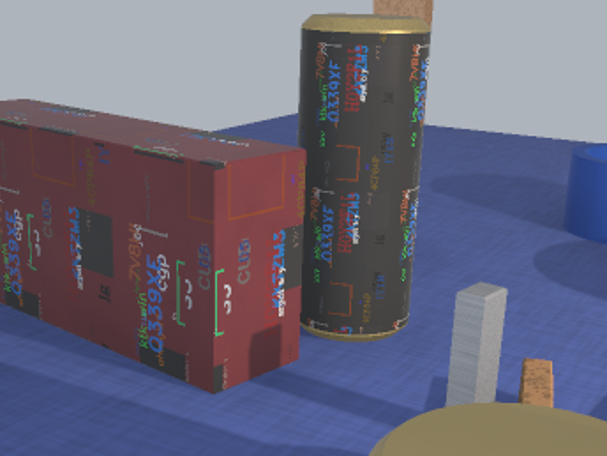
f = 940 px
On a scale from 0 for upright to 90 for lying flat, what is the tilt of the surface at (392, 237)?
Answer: 0 deg
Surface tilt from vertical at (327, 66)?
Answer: 0 deg
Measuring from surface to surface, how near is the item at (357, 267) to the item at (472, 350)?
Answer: 8 cm
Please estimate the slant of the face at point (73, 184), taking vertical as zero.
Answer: 0 deg
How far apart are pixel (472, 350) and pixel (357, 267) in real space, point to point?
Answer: 10 cm
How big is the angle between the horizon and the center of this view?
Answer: 15 deg
